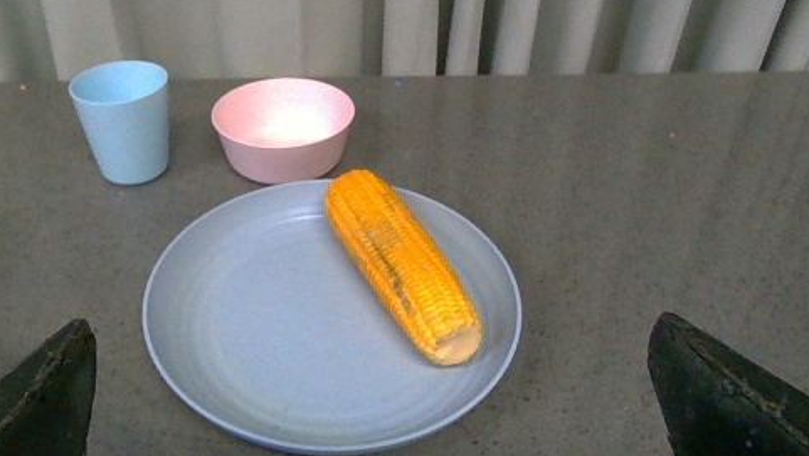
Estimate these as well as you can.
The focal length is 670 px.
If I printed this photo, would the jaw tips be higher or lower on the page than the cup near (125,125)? Lower
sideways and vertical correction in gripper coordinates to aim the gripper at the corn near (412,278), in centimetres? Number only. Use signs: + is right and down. 4.7, 17.0
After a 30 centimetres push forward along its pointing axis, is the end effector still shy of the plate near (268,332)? No
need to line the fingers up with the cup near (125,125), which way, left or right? left
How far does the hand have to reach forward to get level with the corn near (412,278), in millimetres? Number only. 231
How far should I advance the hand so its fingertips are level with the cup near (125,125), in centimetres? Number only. 39.0
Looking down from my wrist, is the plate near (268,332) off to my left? Yes
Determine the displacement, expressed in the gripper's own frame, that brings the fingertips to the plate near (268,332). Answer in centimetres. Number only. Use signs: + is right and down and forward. -3.7, 21.4, 23.4
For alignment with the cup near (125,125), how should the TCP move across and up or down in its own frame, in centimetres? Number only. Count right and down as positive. -15.5, 14.8
